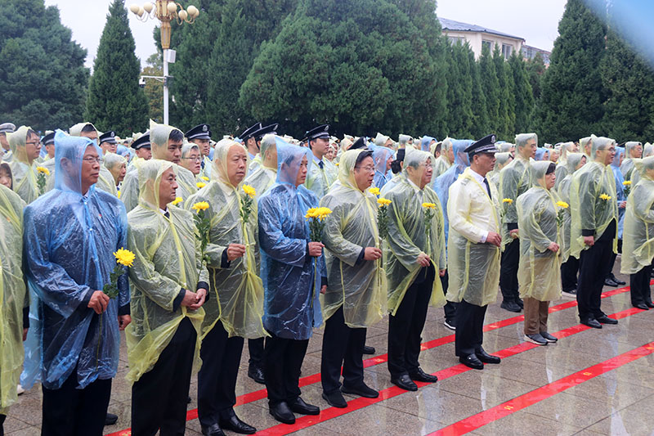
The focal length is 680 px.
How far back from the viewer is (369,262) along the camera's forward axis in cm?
546

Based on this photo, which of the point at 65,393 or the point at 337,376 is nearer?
the point at 65,393

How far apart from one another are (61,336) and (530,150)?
704 centimetres

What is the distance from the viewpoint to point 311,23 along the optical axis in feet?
88.6

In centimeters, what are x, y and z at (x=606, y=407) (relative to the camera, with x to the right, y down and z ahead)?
(222, 151, 538)

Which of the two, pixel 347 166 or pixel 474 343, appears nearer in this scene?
pixel 347 166

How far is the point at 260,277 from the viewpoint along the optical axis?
16.3ft

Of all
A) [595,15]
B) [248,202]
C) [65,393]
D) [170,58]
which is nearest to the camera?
[595,15]

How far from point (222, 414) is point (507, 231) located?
5.56 m

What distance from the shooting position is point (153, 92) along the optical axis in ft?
173

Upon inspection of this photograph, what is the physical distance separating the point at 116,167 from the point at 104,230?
3781mm

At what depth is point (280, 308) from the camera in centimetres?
494

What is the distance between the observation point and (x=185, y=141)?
8.26 m

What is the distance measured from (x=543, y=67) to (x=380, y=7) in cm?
2932

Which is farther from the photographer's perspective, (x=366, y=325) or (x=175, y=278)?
(x=366, y=325)

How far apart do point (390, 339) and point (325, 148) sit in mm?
2746

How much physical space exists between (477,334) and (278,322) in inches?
98.4

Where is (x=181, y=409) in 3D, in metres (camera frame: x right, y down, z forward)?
(-0.90, 1.19, 4.20)

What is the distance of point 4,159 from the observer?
8.61m

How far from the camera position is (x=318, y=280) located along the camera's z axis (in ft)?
16.9

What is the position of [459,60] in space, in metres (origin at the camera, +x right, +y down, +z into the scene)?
(6.81, -8.10, 34.84)

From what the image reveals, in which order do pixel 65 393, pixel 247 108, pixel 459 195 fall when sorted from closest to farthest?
pixel 65 393 < pixel 459 195 < pixel 247 108

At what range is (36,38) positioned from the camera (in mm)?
39500
